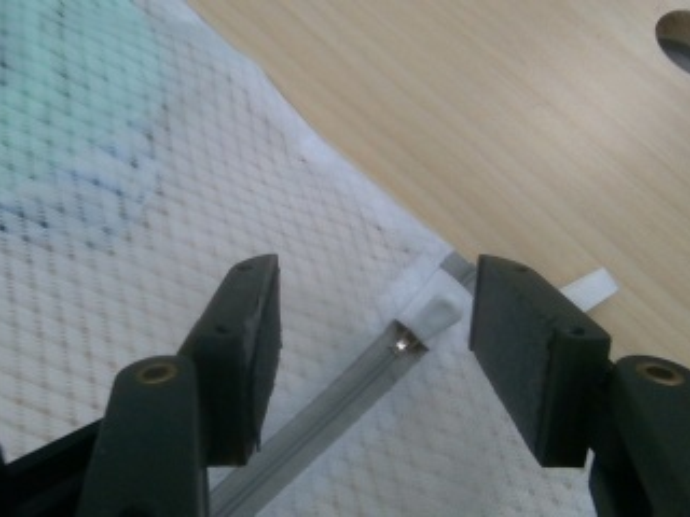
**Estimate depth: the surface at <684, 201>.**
193 mm

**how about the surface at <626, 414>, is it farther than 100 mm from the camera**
No

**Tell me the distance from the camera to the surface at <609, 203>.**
190 mm

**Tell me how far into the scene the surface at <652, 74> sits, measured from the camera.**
220 mm

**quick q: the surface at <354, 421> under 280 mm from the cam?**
Yes

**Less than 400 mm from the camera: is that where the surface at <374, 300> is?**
Yes

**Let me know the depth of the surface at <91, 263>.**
156 mm

